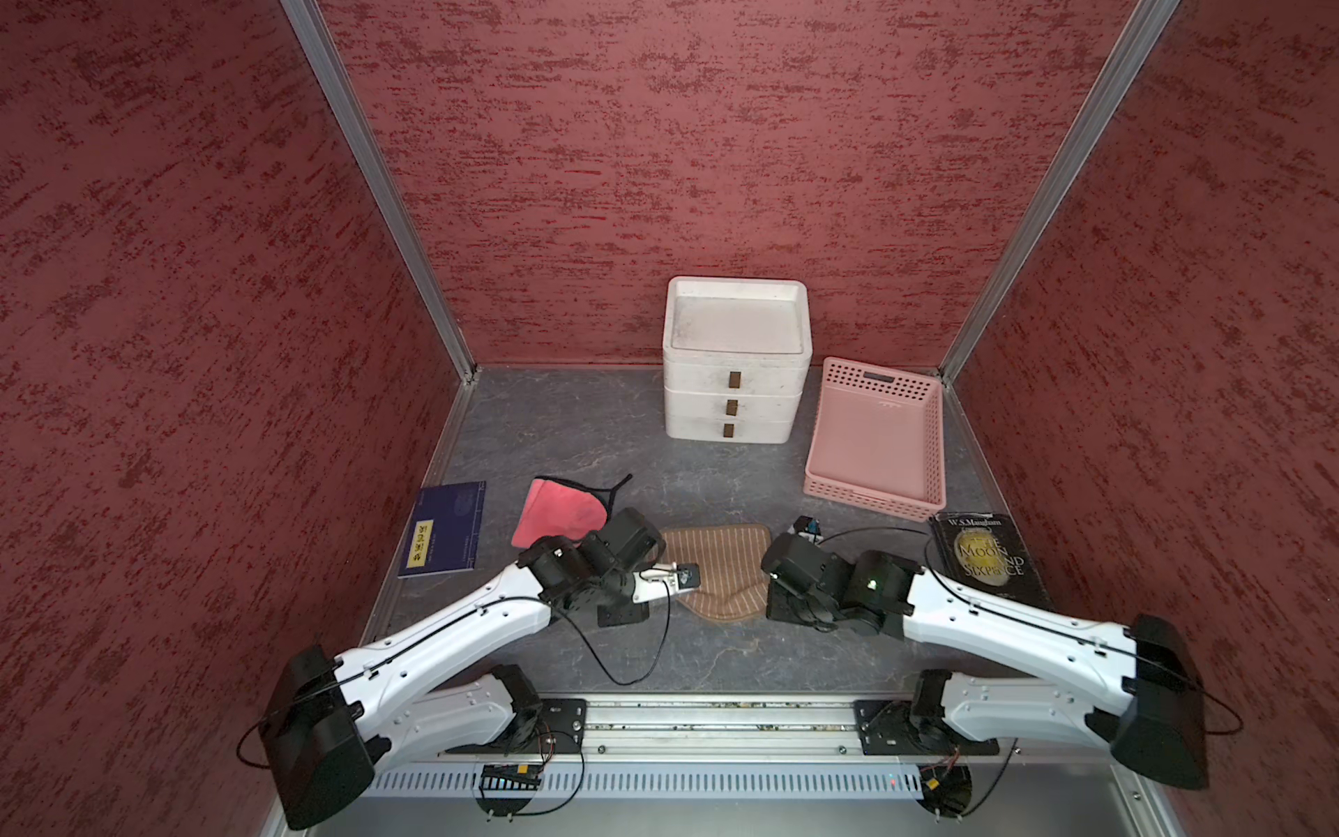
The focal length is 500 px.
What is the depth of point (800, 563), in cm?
57.9
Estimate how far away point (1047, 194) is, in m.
0.905
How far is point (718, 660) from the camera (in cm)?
81.9
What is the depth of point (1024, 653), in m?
0.458
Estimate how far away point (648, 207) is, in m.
0.947
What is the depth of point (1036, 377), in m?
0.977
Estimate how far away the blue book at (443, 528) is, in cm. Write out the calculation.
True span ≈ 17.7 cm
Opposite edges: (437, 573), (449, 484)
Span in pixels = sqrt((449 - 437)^2 + (573 - 484)^2) = 90 px
Depth = focal length * true span / span in pixels = 500 * 17.7 / 90 = 98.3 cm
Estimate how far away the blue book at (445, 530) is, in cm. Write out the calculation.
True span ≈ 13.4 cm
Opposite edges: (410, 526), (480, 535)
Span in pixels = sqrt((480 - 410)^2 + (535 - 526)^2) = 71 px
Depth = focal length * true span / span in pixels = 500 * 13.4 / 71 = 94.4 cm
